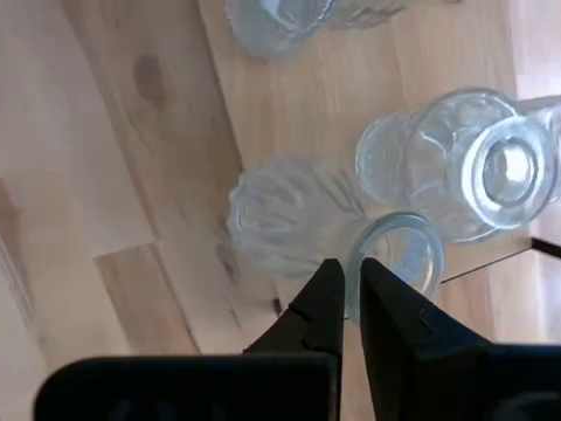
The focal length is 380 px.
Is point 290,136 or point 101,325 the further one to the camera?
point 101,325

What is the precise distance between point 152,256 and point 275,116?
5.04 inches

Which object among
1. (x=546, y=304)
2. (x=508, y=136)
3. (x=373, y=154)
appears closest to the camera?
(x=508, y=136)

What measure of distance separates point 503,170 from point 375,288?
0.100m

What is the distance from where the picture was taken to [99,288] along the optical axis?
0.865ft

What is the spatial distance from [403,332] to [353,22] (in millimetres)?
207

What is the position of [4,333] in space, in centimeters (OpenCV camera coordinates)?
(-17.6, 7.9, 25.7)

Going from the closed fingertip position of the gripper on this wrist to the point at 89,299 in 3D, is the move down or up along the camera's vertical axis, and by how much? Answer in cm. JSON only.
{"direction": "down", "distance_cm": 4.1}

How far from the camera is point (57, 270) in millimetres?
256

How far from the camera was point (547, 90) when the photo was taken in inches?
12.04

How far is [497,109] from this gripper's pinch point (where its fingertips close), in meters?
0.099

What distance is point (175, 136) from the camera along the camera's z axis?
0.839 ft

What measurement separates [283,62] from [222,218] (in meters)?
0.113

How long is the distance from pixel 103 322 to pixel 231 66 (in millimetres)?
189

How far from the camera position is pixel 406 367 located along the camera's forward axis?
0.059 m

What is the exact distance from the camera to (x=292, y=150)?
8.94 inches

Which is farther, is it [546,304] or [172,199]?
[546,304]

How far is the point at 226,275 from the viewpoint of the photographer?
0.279 m

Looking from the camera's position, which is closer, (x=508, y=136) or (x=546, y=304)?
(x=508, y=136)

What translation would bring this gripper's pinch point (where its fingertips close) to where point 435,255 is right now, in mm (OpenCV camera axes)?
(31, -4, 15)

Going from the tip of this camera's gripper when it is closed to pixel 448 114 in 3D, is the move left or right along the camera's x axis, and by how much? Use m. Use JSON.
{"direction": "right", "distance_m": 0.050}

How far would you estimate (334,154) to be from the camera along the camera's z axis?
232 mm

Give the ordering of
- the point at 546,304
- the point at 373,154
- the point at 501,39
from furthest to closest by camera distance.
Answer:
1. the point at 546,304
2. the point at 501,39
3. the point at 373,154

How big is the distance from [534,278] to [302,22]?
0.330 meters

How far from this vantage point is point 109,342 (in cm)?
27.1

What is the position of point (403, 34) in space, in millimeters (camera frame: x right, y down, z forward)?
(76, -108, 228)

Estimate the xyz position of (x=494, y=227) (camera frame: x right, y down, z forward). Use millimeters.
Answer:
(89, 7, 149)
